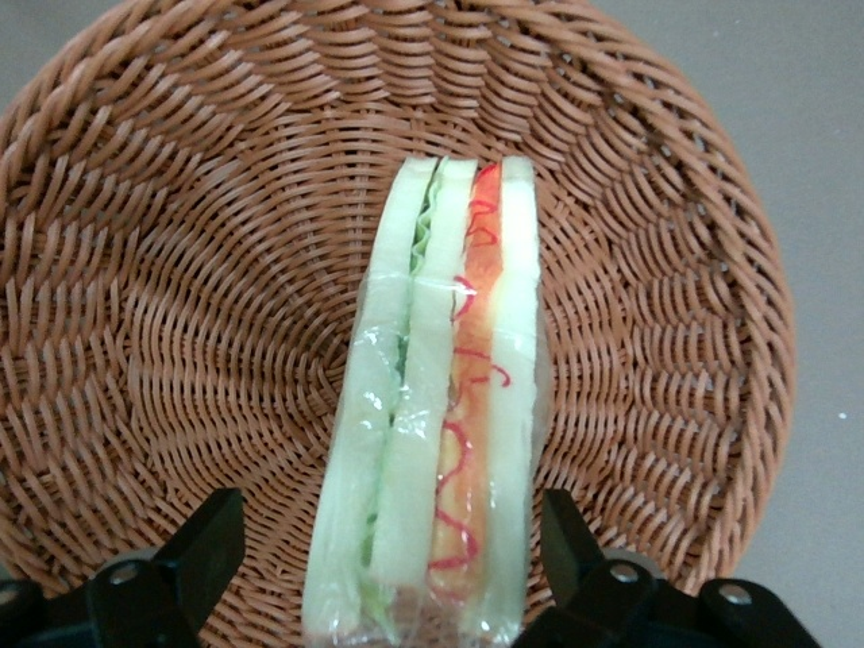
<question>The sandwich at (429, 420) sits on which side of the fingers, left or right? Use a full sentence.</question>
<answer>Aligning the TCP with the sandwich at (429, 420) requires a shift to the right.</answer>
